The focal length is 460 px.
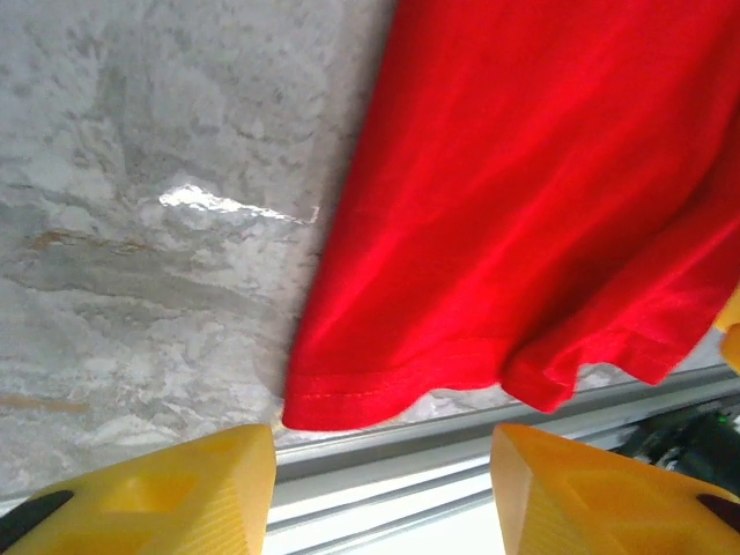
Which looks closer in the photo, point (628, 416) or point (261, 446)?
point (261, 446)

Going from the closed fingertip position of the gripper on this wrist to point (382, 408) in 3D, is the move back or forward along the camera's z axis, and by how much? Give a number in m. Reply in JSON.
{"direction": "forward", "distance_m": 0.046}

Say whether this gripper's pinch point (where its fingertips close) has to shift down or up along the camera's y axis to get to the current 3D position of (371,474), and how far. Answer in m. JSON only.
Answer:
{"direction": "down", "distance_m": 0.050}

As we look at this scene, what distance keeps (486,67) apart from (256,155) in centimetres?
5.2

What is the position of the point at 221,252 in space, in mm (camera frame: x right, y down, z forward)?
(-34, -6, 100)

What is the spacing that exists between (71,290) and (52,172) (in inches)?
0.98

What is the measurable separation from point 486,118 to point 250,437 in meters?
0.084

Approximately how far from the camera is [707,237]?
0.489 feet

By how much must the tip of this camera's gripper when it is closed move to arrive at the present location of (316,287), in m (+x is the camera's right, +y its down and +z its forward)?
(-0.016, -0.033, 0.021)

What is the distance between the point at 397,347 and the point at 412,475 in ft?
0.346

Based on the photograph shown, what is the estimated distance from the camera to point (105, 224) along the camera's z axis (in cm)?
8.5

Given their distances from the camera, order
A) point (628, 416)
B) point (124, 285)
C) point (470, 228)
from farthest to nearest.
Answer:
1. point (628, 416)
2. point (470, 228)
3. point (124, 285)

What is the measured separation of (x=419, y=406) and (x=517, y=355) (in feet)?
0.138

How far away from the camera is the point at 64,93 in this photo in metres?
0.071

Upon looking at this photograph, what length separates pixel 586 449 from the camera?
0.076 meters

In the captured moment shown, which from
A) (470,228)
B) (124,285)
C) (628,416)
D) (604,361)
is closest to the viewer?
(124,285)

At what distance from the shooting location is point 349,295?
0.377 ft

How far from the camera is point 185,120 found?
81 millimetres

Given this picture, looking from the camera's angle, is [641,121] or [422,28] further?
[641,121]

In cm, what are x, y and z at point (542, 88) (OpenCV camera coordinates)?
(4.0, -4.5, 10.7)

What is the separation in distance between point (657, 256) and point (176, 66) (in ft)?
0.495

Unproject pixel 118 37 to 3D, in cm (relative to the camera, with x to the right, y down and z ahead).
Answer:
(-4.0, -3.8, 7.0)

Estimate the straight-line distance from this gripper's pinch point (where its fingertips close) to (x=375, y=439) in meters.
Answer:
0.111

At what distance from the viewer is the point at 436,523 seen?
0.260 metres

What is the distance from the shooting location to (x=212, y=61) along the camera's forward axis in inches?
3.07

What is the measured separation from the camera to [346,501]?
0.195 m

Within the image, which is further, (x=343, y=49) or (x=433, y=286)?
(x=433, y=286)
